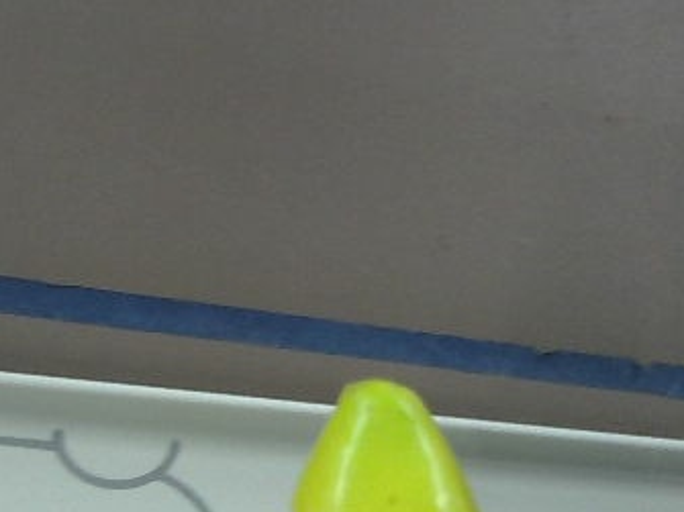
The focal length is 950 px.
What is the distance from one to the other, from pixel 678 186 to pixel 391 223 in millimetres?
94

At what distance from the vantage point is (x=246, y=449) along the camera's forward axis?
24.3 centimetres

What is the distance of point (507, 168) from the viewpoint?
28.6cm

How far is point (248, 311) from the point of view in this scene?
255mm

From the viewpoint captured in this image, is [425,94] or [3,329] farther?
[425,94]

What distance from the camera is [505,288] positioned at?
0.274 meters

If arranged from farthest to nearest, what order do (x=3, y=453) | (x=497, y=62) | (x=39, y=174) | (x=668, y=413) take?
(x=497, y=62) → (x=668, y=413) → (x=39, y=174) → (x=3, y=453)

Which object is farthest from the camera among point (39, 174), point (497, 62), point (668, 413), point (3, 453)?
point (497, 62)

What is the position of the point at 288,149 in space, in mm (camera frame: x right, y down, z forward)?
(-15, -30, 271)

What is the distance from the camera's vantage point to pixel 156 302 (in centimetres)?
25.0

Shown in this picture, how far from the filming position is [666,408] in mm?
275

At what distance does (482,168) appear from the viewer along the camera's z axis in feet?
0.932

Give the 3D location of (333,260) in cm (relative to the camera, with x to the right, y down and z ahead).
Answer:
(-0.2, 0.1, 26.5)

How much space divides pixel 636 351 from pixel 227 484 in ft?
0.407

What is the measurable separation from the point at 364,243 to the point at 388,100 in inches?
1.79

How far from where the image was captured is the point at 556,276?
0.279 m

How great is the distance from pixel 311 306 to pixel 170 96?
0.072 meters

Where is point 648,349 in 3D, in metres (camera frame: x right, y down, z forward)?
(0.088, 0.027, 0.279)

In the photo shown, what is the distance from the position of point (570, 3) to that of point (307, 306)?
0.134 metres

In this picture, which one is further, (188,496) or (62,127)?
(62,127)

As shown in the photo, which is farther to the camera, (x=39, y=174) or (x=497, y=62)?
(x=497, y=62)

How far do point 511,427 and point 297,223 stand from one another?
0.263ft

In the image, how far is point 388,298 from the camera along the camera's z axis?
265 millimetres
